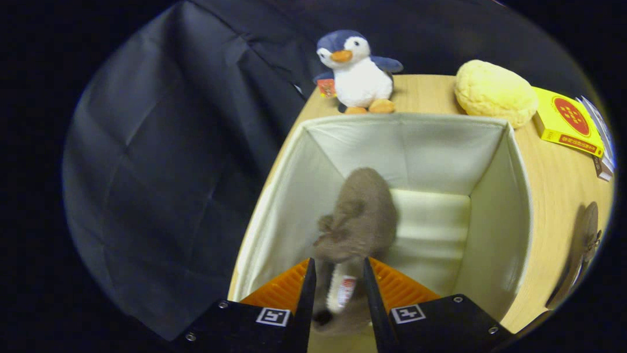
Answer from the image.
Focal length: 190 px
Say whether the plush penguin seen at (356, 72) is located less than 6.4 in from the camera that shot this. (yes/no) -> no
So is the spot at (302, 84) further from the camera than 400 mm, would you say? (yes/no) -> yes
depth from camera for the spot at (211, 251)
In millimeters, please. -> 642 mm
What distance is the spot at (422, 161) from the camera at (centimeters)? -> 18.5 cm
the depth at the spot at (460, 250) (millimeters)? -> 172 mm
